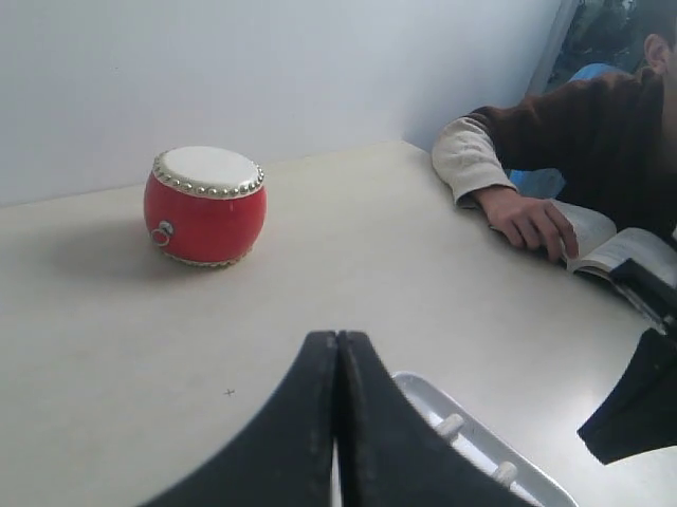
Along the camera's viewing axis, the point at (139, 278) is 552 mm out.
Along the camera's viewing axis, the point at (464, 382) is 517 mm out.
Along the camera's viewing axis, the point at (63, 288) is 517 mm out.
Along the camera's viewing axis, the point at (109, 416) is 405 mm out.
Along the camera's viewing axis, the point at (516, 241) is 792 mm out.
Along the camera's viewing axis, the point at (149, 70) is 647 mm out.
